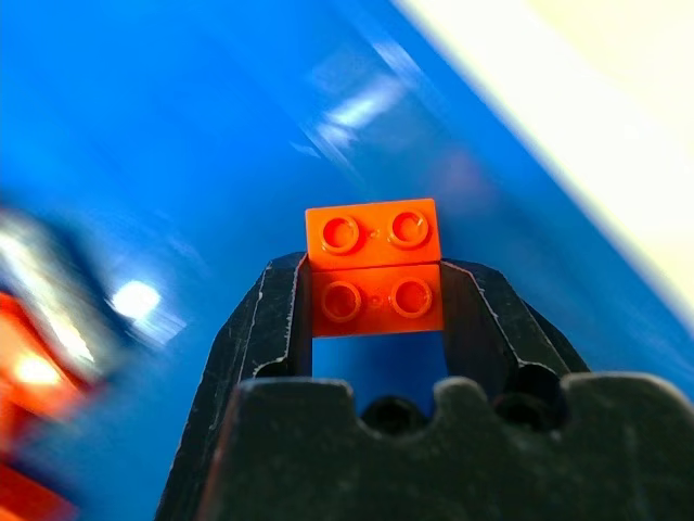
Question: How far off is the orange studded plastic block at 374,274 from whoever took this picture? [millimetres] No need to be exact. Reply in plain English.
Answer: The orange studded plastic block at 374,274 sits 103 millimetres from the camera.

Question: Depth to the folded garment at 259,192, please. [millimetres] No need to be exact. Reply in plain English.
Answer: This photo doesn't show any folded garment.

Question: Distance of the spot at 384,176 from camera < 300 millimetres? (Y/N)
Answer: Y

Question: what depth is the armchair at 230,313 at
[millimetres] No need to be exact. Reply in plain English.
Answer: I don't see an armchair.

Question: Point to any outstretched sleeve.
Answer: I can't see the outstretched sleeve here.

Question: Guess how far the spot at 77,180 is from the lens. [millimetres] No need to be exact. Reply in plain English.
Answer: From where the picture was taken, the spot at 77,180 is about 130 millimetres away.

